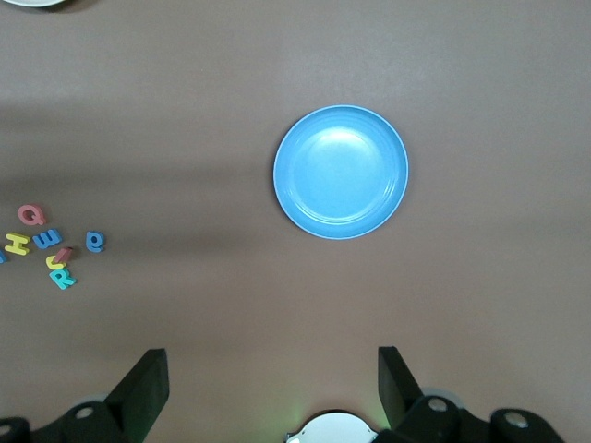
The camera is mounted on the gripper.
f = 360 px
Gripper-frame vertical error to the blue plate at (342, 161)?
up: 4.2 inches
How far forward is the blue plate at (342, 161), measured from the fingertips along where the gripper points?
15.3 inches
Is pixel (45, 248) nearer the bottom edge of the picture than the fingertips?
no
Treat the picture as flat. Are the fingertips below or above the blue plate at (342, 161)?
below
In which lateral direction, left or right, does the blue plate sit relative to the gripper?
right
